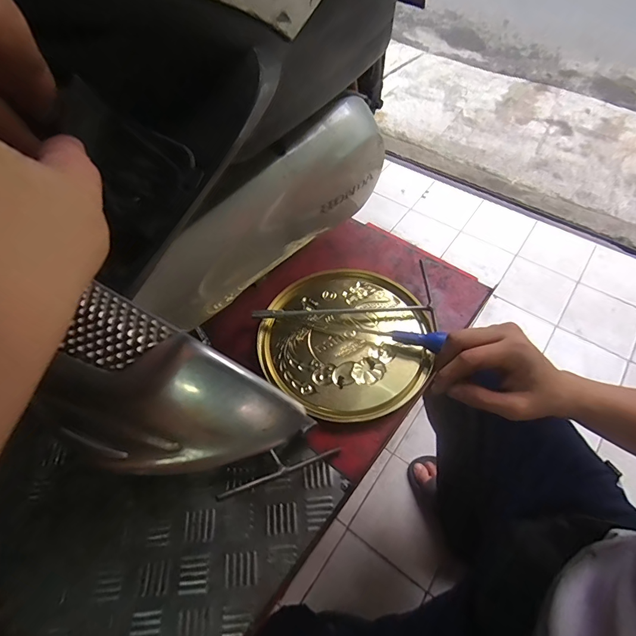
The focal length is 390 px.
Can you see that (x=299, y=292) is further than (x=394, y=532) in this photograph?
No

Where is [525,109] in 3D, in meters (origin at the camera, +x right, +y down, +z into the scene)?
(0.951, -0.957, 1.799)

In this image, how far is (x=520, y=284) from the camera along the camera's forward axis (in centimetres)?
118.7

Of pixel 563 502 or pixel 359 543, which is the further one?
pixel 359 543

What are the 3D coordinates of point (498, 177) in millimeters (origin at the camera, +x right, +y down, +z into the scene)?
(691, -536, 1499)

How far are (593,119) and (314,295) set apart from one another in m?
1.895

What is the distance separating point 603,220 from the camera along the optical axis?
4.496ft

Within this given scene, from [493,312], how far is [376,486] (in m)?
0.608

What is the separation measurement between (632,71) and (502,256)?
176.6 cm

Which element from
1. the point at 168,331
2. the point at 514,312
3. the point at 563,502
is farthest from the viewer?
the point at 514,312

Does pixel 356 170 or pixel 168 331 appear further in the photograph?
pixel 356 170

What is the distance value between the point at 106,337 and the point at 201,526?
1.430 ft

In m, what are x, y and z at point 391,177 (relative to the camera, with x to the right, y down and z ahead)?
(0.277, -0.529, 1.480)

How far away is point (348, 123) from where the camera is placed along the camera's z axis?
0.377 meters

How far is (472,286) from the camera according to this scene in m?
0.643

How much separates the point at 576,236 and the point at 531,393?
4.060ft

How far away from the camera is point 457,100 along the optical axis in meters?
1.827

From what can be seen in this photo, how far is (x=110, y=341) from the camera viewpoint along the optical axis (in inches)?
4.08

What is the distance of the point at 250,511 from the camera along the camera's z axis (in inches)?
18.35

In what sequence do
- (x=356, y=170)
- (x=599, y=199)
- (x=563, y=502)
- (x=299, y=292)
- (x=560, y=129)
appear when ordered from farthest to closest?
1. (x=560, y=129)
2. (x=599, y=199)
3. (x=299, y=292)
4. (x=563, y=502)
5. (x=356, y=170)

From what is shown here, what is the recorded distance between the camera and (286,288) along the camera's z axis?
2.106ft

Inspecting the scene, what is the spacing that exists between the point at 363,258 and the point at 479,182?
3.452 ft

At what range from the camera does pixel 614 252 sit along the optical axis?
1.238 meters
